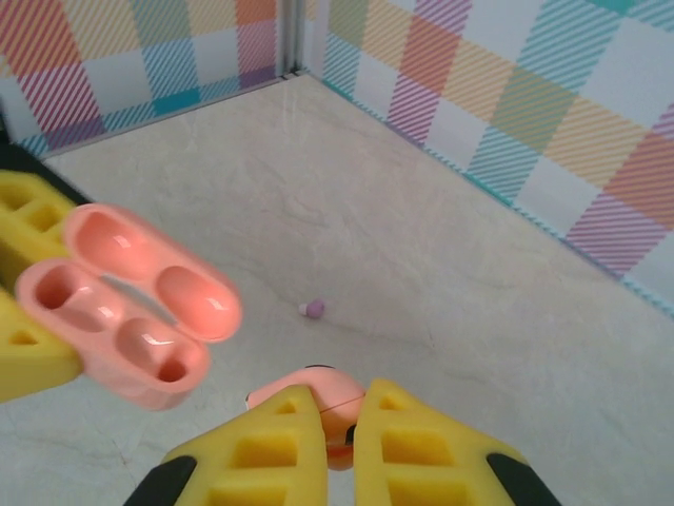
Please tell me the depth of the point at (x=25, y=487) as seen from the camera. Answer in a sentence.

Measured from the camera, the point at (x=25, y=487) is 31.8 centimetres away.

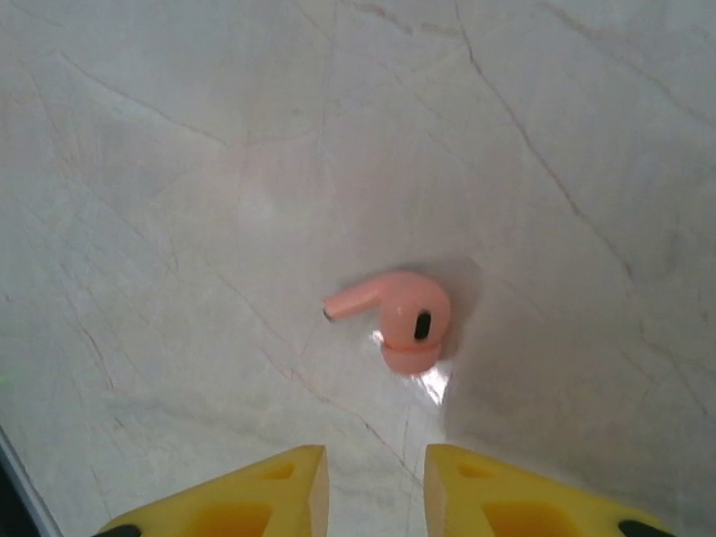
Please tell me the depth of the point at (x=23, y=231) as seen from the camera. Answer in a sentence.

Measured from the camera, the point at (x=23, y=231) is 20.4 centimetres away.

